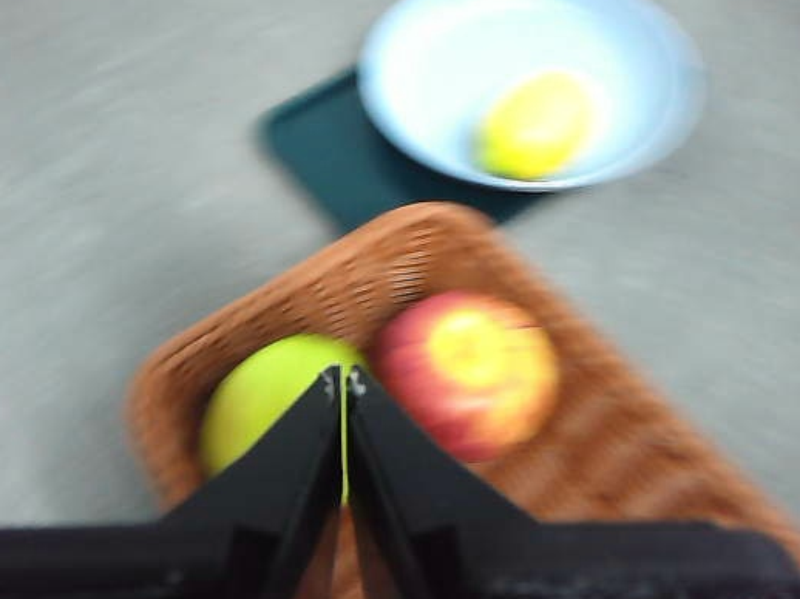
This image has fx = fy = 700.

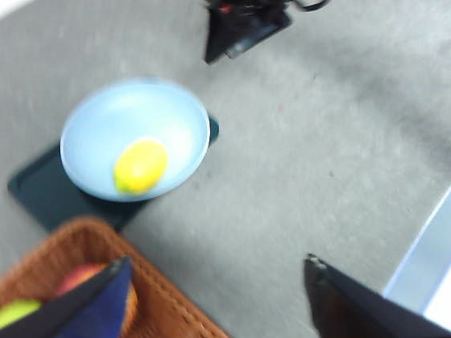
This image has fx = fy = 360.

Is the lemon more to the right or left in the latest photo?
left
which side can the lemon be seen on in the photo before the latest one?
right
